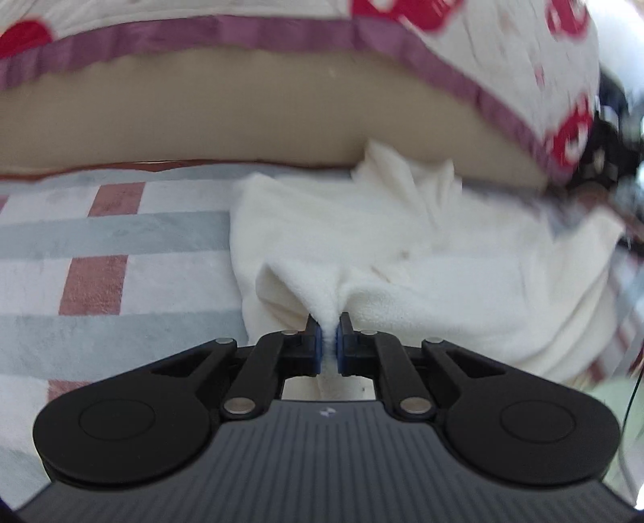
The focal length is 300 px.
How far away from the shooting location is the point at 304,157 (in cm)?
44.1

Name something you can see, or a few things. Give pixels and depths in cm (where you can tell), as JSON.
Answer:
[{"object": "white fleece garment", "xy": [402, 257]}, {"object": "checked blanket", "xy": [120, 241], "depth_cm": 27.6}]

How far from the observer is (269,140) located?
0.405 meters

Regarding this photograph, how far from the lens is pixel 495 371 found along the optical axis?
2.91 inches

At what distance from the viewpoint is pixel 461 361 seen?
8.6 cm

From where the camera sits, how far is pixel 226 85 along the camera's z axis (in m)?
0.328

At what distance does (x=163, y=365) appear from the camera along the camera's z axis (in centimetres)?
7.6

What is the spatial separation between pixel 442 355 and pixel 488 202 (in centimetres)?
58.1

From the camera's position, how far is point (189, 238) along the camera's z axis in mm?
303

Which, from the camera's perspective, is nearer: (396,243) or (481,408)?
(481,408)

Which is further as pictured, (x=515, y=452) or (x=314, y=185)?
(x=314, y=185)

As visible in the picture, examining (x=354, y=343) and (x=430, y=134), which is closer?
(x=354, y=343)

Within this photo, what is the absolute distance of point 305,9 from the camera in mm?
273

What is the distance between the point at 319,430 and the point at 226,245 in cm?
28.1

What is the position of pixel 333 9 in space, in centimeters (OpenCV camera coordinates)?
(0.9, -30.3, 27.6)

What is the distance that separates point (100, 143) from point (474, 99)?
1.932 feet

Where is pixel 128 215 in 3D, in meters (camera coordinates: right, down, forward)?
(-0.235, -0.050, 0.303)

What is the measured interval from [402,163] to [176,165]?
34.3 centimetres
